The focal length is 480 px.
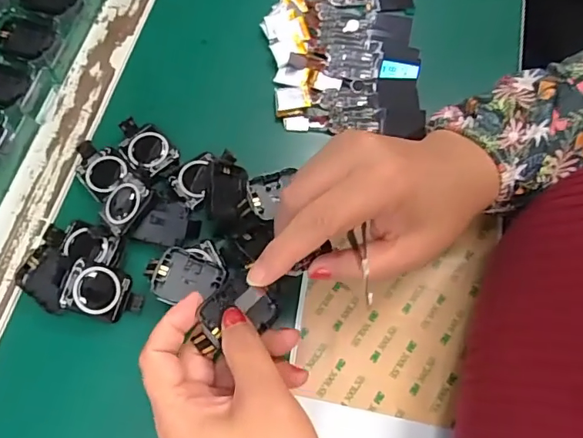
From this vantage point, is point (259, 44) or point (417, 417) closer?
point (417, 417)

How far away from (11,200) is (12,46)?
0.433 feet

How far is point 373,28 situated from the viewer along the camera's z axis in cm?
38.2

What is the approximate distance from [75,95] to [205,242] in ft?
0.538

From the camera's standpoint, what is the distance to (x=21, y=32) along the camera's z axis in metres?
0.365

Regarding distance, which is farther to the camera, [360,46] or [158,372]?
[360,46]

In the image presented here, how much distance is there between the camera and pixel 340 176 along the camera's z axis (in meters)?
0.235

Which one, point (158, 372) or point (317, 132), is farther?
point (317, 132)

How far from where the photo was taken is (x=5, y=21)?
0.366 metres

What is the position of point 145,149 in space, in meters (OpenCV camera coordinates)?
(-0.107, -0.050, 0.339)

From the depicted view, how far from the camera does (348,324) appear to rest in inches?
12.05

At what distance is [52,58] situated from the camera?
0.361m

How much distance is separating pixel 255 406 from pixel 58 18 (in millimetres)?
338

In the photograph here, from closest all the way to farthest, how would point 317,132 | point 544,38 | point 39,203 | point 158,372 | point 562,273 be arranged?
point 158,372 → point 562,273 → point 39,203 → point 317,132 → point 544,38

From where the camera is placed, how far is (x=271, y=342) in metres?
0.253

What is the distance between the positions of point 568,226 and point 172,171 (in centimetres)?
24.1

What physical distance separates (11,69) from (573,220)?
0.395 m

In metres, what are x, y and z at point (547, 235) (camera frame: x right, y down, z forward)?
(0.146, 0.010, 0.296)

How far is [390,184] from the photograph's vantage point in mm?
223

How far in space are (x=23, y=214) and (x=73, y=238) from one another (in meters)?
0.048

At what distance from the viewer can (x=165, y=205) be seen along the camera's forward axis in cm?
31.1

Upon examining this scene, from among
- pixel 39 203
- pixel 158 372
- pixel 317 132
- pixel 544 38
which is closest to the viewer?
pixel 158 372

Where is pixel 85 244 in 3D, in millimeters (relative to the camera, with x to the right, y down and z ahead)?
(-136, 17, 301)
